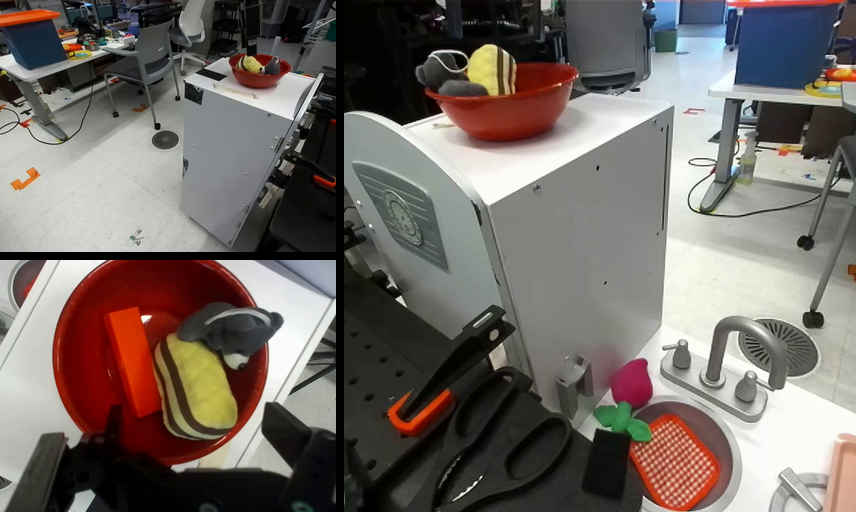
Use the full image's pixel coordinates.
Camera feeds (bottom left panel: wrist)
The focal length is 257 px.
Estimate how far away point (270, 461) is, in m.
1.233
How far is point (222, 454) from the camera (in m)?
0.257
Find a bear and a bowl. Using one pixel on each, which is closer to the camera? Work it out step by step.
Bear: at (230, 330), depth: about 17.2 cm
Bowl: at (78, 375), depth: about 20.8 cm
Depths: 17.2 < 20.8
Answer: bear
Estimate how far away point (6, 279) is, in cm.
58.4
